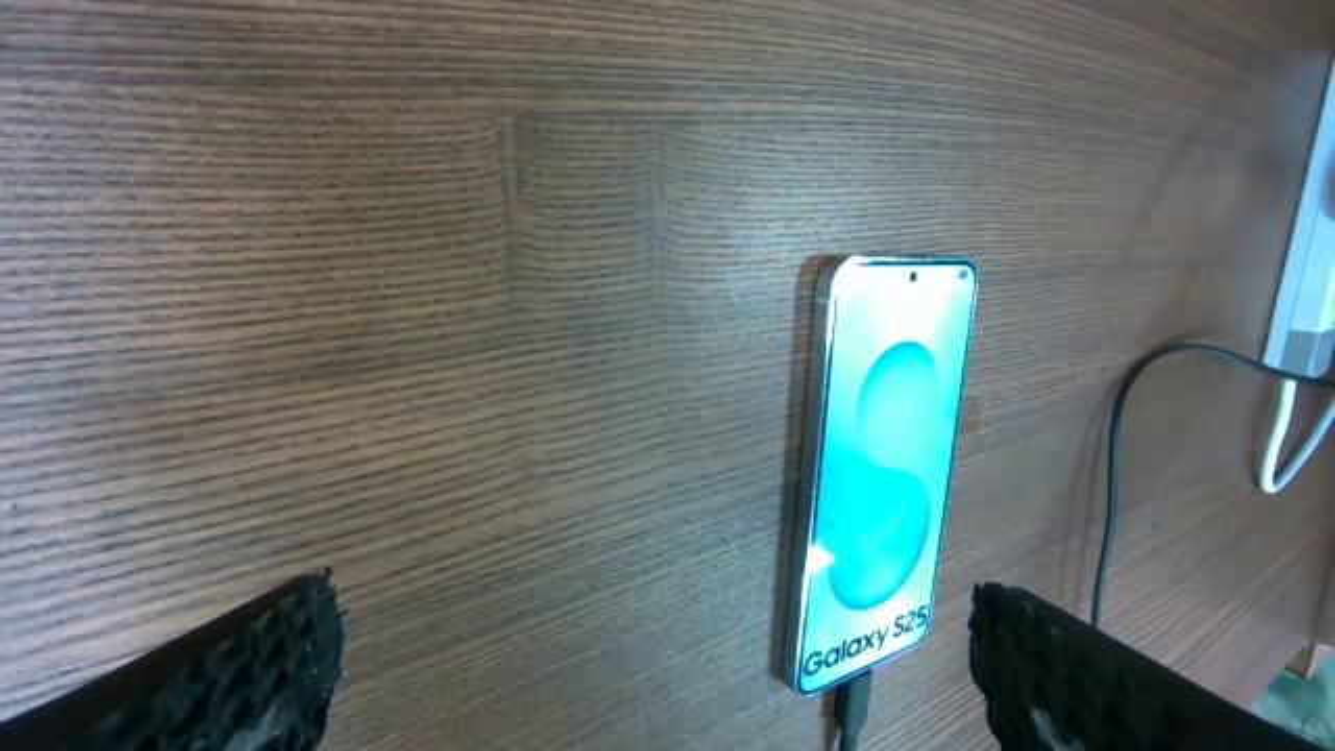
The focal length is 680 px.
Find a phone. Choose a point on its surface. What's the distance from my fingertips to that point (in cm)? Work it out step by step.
Where the fingertips would meet: at (661, 617), depth ~ 9.5 cm
Phone: at (891, 332), depth ~ 20.8 cm
Ahead = object depth - fingertip depth = 20.8 - 9.5 = 11.3 cm
Right of the fingertips ~ 6.9 cm
Down from the fingertips ~ -4.8 cm
Total distance = sqrt(ahead**2 + right**2 + down**2) = sqrt(11.3**2 + 6.9**2 + (-4.8)**2) = 14.1 cm
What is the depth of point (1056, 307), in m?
0.279
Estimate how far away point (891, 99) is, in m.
0.201
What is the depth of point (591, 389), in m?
0.164
